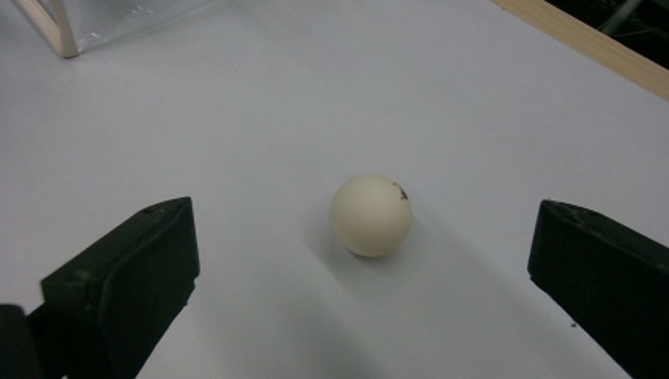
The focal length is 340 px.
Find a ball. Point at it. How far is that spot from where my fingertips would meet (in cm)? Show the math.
Where the fingertips would meet: at (360, 215), depth ≈ 11.2 cm
Ball: at (371, 215), depth ≈ 15.4 cm
Ahead = object depth - fingertip depth = 15.4 - 11.2 = 4.2 cm
Right of the fingertips ≈ 0.8 cm
Down from the fingertips ≈ 0.3 cm
Straight-line distance = sqrt(ahead^2 + right^2 + down^2) = sqrt(4.2^2 + 0.8^2 + 0.3^2) = 4.3 cm
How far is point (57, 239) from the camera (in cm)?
16.7
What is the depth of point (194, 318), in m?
0.154
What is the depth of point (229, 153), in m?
0.203
